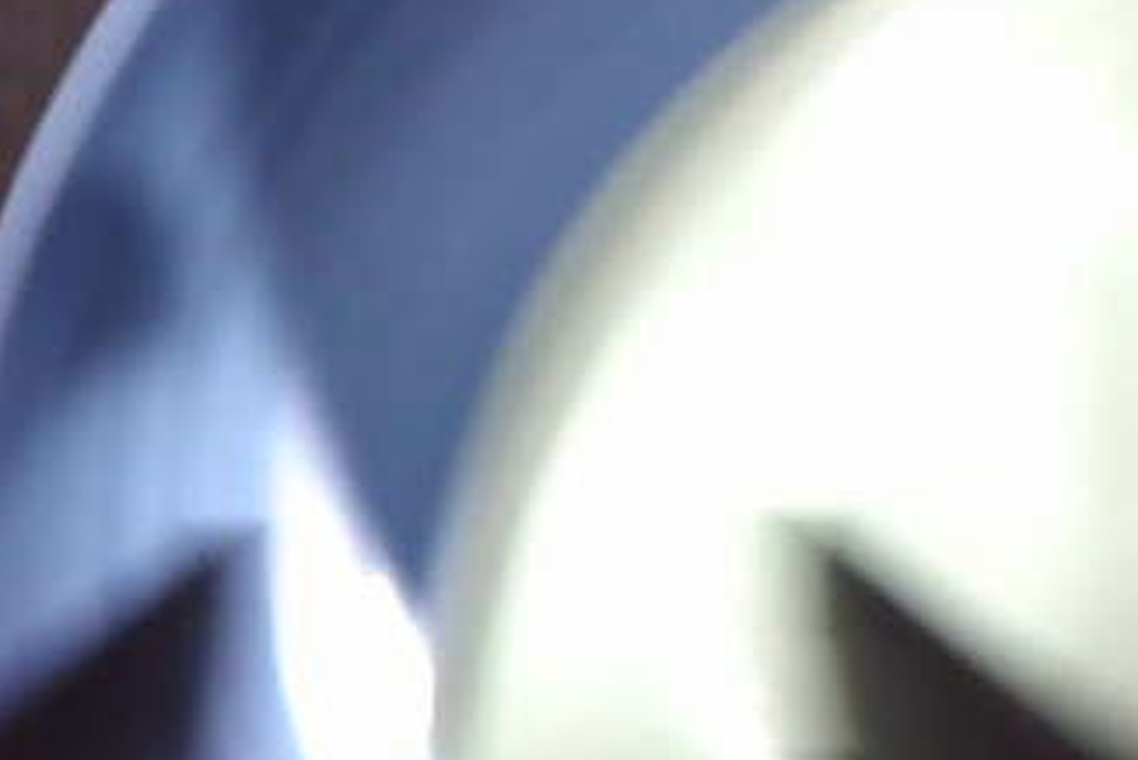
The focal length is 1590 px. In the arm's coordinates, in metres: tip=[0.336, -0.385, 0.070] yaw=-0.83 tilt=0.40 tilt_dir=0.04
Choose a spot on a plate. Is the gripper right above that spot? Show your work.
Plate: pixel (292, 40)
Spot straight below the gripper: (443, 460)
Offset right in the picture ~ -0.016 m
Offset up in the picture ~ 0.040 m
Picture right, in the arm's axes = (cos(yaw), sin(yaw)) = (cos(-0.83), sin(-0.83)) = (0.675, -0.738)
Picture up, in the arm's axes = (-sin(yaw), cos(yaw)) = (0.738, 0.675)
Move = offset right * picture right + offset up * picture up = -0.016 * (0.675, -0.738) + 0.040 * (0.738, 0.675) = (0.019, 0.039) m
Target = tip + move = (0.336, -0.385) + (0.019, 0.039) = (0.355, -0.346) m
Distance to move = sqrt(0.019**2 + 0.039**2) = 0.043 m
Lined up (within 0.02 m)? 0.043 >= 0.02, so no
